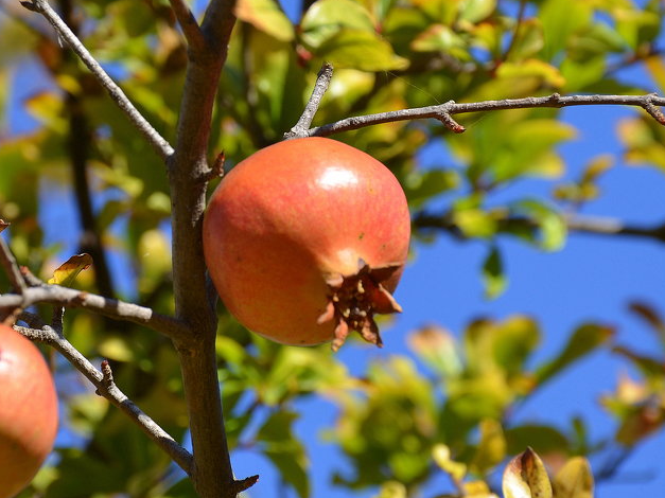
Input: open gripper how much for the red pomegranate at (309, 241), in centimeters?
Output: Maybe 8.2 centimeters.
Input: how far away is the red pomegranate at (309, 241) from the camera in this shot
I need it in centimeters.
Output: Estimated at 63.4 centimeters.
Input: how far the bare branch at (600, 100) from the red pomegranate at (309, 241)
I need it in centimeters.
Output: About 13.2 centimeters apart.
